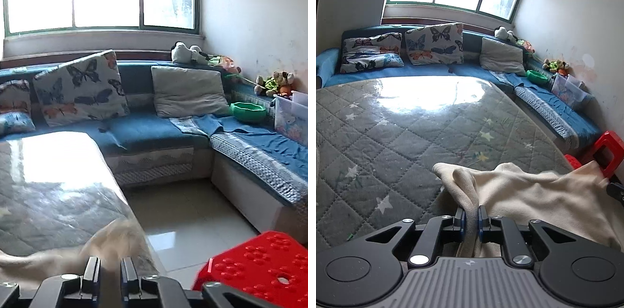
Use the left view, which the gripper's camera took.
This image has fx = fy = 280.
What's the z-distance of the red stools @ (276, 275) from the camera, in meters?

Roughly 0.497 m from the viewpoint.

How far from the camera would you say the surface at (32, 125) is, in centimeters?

It's 161.8 cm away.

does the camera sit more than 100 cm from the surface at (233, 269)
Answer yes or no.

No

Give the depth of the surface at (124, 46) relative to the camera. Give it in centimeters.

Somewhere near 260.8 cm.

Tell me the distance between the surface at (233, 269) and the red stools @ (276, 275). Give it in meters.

Around 0.095 m.

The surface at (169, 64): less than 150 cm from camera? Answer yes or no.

No

